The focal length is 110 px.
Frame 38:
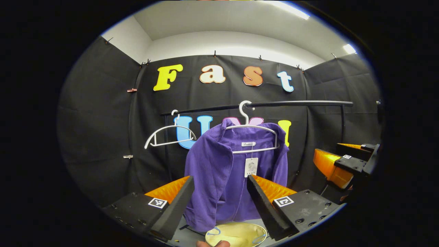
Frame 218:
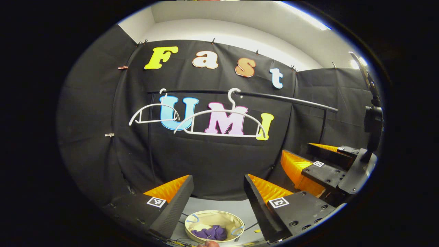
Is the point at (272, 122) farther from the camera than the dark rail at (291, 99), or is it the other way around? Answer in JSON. {"result": "point at (272, 122)"}
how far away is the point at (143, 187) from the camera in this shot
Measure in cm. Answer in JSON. {"result_cm": 84.7}
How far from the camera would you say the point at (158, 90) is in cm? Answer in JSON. {"result_cm": 52.5}
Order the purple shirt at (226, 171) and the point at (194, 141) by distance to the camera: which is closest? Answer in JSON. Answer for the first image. {"result": "purple shirt at (226, 171)"}
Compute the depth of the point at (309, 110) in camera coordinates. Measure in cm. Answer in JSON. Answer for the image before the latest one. {"result_cm": 86.8}
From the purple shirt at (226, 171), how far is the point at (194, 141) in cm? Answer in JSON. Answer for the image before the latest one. {"result_cm": 61.8}
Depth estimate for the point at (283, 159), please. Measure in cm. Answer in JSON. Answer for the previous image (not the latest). {"result_cm": 36.7}
